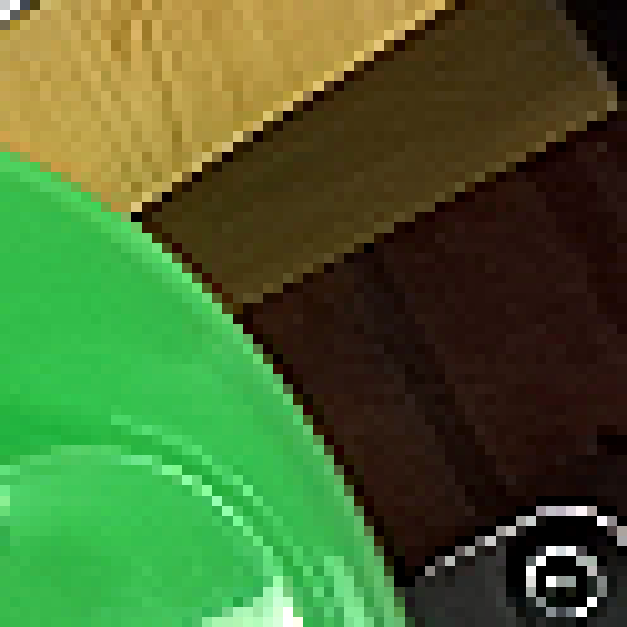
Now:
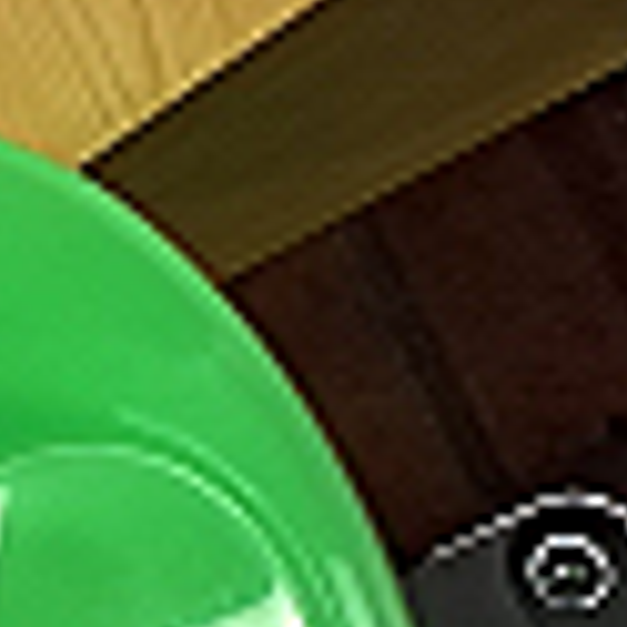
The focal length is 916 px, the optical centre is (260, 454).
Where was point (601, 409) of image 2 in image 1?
[592, 424]
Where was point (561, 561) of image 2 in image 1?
[552, 571]
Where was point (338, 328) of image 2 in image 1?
[336, 349]
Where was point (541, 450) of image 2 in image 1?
[534, 463]
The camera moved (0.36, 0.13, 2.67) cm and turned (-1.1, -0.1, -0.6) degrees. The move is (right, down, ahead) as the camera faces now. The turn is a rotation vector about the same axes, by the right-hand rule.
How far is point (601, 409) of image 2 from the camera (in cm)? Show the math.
Match in image 1: (592, 424)
Lens distortion: small
Without the rotation = (592, 424) rotated by (1.1, 0.1, 0.6) degrees = (594, 410)
Disparity in x = 594 − 601 = -7 px, too small to triangulate
Estimated depth ≈ 89.8 cm
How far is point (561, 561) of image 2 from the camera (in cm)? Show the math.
Match in image 1: (552, 571)
Lens distortion: small
Without the rotation = (552, 571) rotated by (1.1, 0.1, 0.6) degrees = (552, 556)
Disparity in x = 552 − 561 = -9 px, too small to triangulate
Estimated depth ≈ 64.0 cm
